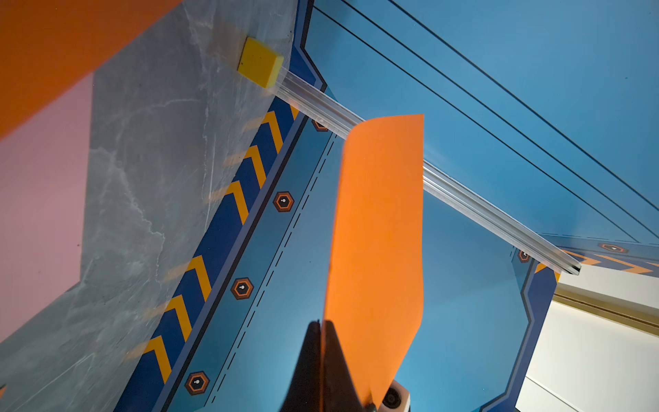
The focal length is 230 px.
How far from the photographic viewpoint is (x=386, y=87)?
398mm

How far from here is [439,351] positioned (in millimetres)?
599

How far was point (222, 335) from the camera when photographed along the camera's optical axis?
0.487 m

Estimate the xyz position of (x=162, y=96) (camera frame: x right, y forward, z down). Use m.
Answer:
(-0.093, 0.135, -0.058)

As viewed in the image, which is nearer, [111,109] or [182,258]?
[111,109]

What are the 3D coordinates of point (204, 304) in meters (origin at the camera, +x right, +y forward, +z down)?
(-0.245, 0.480, 0.199)

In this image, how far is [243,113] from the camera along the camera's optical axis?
11.89 inches

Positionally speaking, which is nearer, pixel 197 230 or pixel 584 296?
pixel 197 230

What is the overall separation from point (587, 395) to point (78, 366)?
86.10 inches

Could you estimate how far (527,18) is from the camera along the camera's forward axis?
0.723 feet

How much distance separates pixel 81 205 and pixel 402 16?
34.2 cm

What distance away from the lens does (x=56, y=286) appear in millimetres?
125

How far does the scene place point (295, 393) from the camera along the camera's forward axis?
0.201 feet

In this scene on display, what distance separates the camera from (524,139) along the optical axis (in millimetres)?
355

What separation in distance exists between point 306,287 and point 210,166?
1.160 ft

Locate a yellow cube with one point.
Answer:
(260, 65)

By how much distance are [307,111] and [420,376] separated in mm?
675

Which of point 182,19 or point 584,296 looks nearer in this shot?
point 182,19
